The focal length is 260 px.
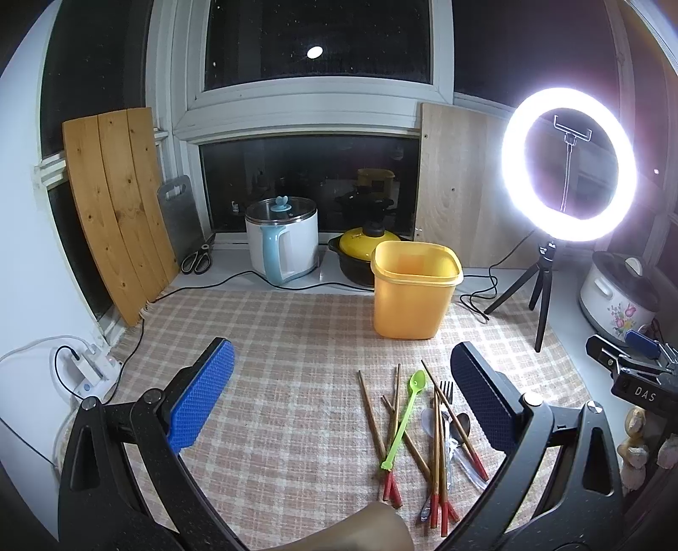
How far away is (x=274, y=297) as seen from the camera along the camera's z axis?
1.770ft

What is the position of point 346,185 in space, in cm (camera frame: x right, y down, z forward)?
(1.8, -22.4, 68.8)

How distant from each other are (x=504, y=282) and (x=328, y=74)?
688 millimetres

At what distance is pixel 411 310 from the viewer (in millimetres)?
398

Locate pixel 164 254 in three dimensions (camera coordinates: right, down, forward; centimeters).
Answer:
(-43.8, -3.3, 54.8)

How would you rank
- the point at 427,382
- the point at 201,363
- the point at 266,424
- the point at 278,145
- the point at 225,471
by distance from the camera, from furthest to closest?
the point at 278,145
the point at 427,382
the point at 266,424
the point at 225,471
the point at 201,363

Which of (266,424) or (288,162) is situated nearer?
(266,424)

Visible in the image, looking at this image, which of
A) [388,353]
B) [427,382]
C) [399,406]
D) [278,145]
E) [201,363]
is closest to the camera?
[201,363]

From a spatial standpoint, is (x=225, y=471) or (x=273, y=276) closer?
(x=225, y=471)

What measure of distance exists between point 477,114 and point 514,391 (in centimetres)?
64.7

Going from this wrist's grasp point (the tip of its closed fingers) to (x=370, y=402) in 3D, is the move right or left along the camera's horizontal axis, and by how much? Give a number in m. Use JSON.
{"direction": "right", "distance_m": 0.043}

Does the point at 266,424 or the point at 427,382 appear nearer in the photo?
the point at 266,424

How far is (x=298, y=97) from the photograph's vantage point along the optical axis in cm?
51.1

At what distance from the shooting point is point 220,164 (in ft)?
2.15

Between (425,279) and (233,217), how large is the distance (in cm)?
61.6

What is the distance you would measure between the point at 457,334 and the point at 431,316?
97 millimetres

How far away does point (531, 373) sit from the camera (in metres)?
0.35

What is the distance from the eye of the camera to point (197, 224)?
695 millimetres

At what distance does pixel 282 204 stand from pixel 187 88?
0.43m

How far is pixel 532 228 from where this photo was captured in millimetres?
595

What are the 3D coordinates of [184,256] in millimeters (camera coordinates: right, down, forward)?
(-432, -33, 635)

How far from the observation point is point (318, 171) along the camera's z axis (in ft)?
2.19

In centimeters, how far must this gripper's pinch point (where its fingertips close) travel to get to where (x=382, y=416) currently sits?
25.9

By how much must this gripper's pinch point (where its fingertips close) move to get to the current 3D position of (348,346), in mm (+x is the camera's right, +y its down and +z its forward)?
(16, 98, 299)

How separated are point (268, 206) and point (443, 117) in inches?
18.25

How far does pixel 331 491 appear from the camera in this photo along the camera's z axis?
223 millimetres

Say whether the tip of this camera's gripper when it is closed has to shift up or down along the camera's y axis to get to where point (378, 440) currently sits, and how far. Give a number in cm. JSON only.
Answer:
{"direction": "down", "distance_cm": 18.7}
